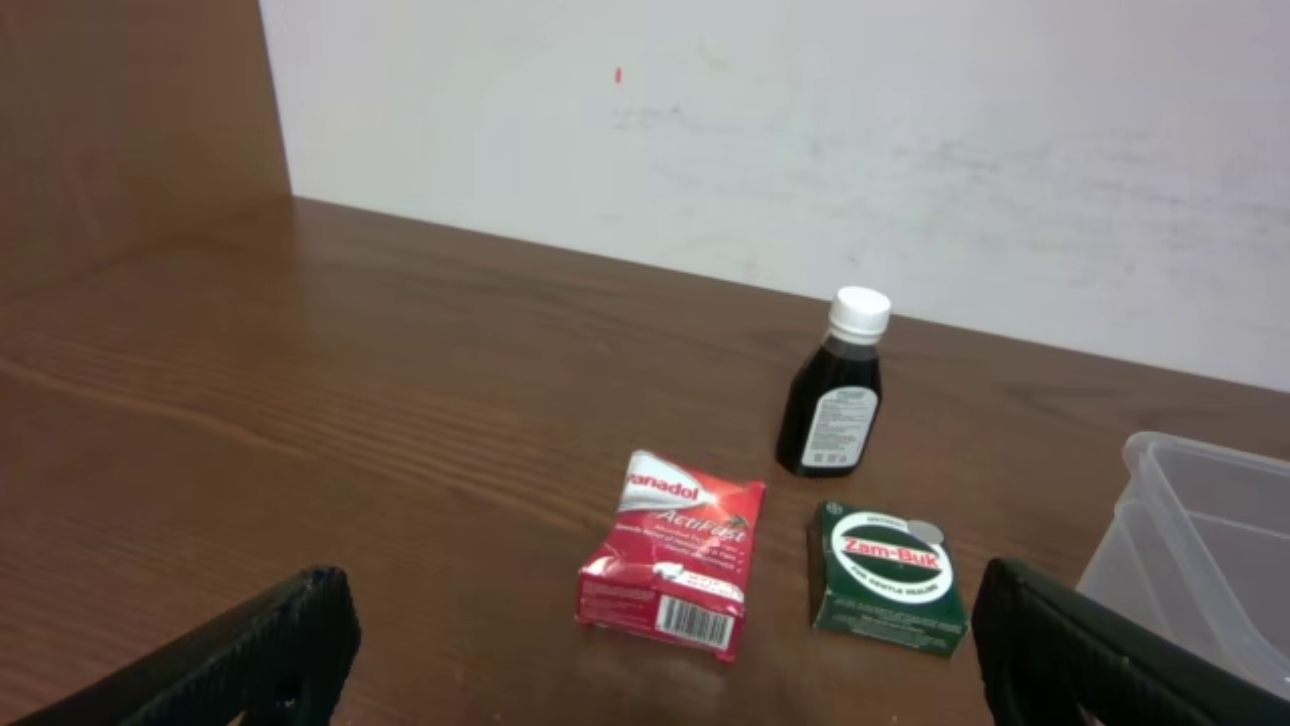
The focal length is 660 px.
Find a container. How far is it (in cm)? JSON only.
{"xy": [1190, 567], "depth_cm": 21.5}
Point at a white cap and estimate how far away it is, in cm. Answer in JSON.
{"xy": [861, 305], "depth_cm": 33.6}
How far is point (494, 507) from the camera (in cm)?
34.1
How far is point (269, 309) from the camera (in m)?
0.49
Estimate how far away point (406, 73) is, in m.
0.61
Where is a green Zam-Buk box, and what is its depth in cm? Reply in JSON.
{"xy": [883, 587], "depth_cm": 28.6}
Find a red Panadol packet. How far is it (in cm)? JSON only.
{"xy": [666, 573], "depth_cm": 26.7}
